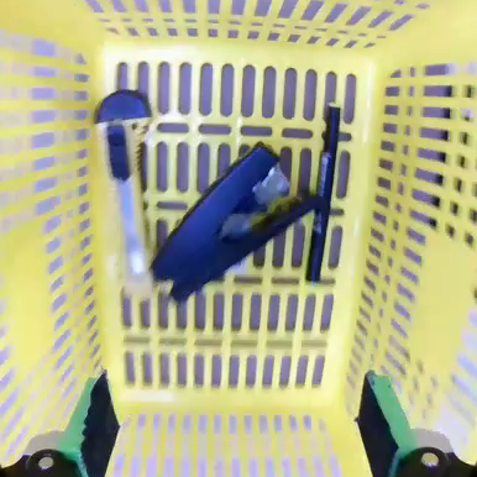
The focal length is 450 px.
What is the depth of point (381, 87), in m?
0.274
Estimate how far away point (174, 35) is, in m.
0.253
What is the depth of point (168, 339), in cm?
33.7
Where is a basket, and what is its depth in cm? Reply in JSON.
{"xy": [470, 57], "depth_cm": 18.1}
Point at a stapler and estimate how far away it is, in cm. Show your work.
Position in the image: (245, 210)
Opposite edges: (162, 280), (286, 177)
Apparent size = √((286 − 162)² + (280 − 177)²) = 161 px
True size ≈ 10.7 cm
Depth = focal length × true size / apparent size = 450 × 10.7 / 161 = 29.9 cm
